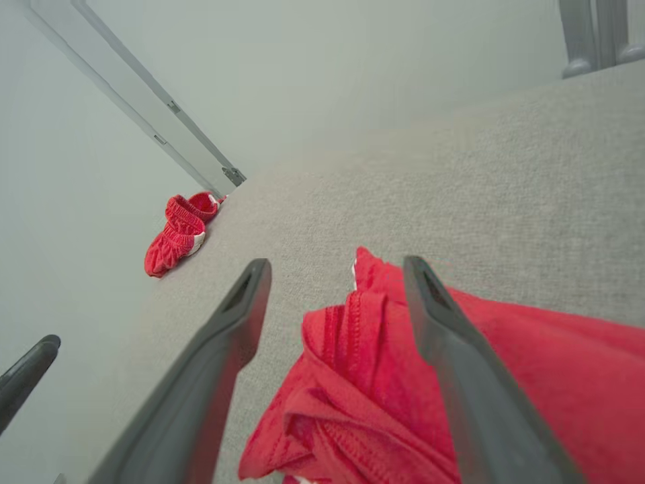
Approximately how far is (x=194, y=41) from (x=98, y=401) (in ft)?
2.611

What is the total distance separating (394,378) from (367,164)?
0.835 feet

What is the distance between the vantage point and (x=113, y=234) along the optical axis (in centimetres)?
92.5

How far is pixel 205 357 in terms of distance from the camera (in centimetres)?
7.1

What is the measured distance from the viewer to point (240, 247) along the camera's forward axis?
392mm

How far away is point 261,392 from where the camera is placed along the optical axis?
0.745ft

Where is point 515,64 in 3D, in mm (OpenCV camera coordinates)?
(313, -288, 526)

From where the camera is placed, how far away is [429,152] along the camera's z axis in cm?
29.9

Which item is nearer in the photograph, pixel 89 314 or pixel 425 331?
pixel 425 331

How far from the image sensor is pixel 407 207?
0.260 meters

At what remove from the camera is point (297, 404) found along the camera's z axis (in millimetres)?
141

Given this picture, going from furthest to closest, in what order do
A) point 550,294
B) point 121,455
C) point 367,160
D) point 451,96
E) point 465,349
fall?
1. point 451,96
2. point 367,160
3. point 550,294
4. point 465,349
5. point 121,455

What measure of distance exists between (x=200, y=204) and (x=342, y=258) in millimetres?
371

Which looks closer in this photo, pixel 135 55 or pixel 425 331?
pixel 425 331

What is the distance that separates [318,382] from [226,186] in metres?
1.091

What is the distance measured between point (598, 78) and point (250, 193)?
418 mm

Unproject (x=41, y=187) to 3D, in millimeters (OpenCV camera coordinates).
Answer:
(-707, -136, 818)

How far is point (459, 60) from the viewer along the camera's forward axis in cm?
56.2

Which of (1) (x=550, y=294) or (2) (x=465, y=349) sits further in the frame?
(1) (x=550, y=294)

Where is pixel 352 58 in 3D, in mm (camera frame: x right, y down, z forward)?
(60, -363, 650)

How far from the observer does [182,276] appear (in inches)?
17.49

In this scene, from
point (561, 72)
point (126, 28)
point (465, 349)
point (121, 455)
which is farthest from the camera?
point (126, 28)

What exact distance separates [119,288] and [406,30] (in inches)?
37.39
